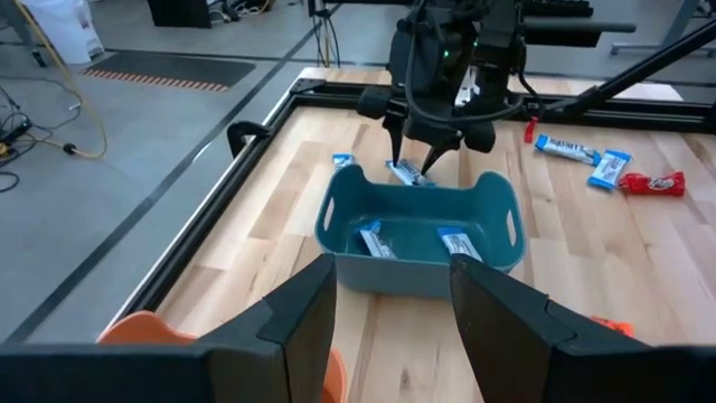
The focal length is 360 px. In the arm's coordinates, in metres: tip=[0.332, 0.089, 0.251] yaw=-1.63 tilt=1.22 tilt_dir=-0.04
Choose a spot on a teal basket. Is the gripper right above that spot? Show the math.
Teal basket: pixel (420, 230)
Spot straight below the gripper: below the picture
Error right in the picture: about 0.049 m
Error up in the picture: about 0.255 m
Picture right, in the arm's axes = (cos(yaw), sin(yaw)) = (cos(-1.63), sin(-1.63)) = (-0.059, -0.998)
Picture up, in the arm's axes = (-sin(yaw), cos(yaw)) = (0.998, -0.059)
Move = error right * picture right + error up * picture up = 0.049 * (-0.059, -0.998) + 0.255 * (0.998, -0.059) = (0.252, -0.064) m
New position = tip + move = (0.332, 0.089) + (0.252, -0.064) = (0.584, 0.025) m
Distance to move = sqrt(0.252^2 + (-0.064)^2) = 0.260 m
Lined up (within 0.02 m)? 0.260 >= 0.02, so no
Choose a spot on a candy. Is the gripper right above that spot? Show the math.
Candy: pixel (408, 172)
Spot straight below the gripper: below the picture
Error right in the picture: about 0.046 m
Error up in the picture: about 0.371 m
Picture right, in the arm's axes = (cos(yaw), sin(yaw)) = (cos(-1.63), sin(-1.63)) = (-0.059, -0.998)
Picture up, in the arm's axes = (-sin(yaw), cos(yaw)) = (0.998, -0.059)
Move = error right * picture right + error up * picture up = 0.046 * (-0.059, -0.998) + 0.371 * (0.998, -0.059) = (0.368, -0.068) m
New position = tip + move = (0.332, 0.089) + (0.368, -0.068) = (0.700, 0.021) m
Distance to move = sqrt(0.368^2 + (-0.068)^2) = 0.374 m
Lined up (within 0.02 m)? 0.374 >= 0.02, so no
